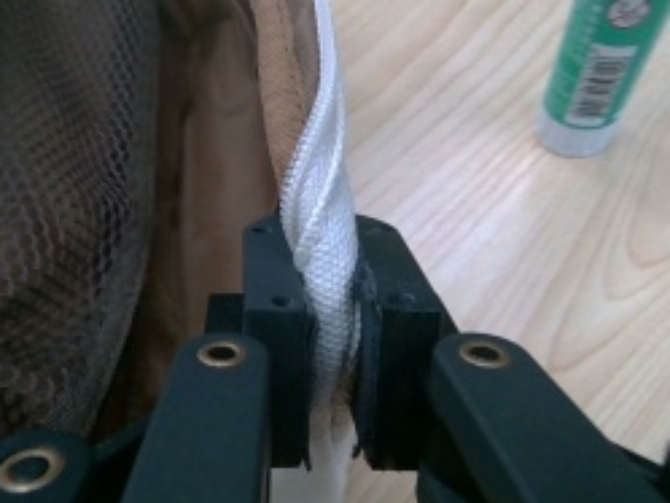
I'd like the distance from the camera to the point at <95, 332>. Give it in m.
0.159 m
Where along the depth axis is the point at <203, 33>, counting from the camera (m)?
0.231 m
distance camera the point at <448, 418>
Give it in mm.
72 mm
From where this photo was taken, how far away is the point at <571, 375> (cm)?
17.8 cm
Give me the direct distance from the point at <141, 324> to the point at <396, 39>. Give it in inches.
6.4 in
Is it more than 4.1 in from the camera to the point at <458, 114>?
yes
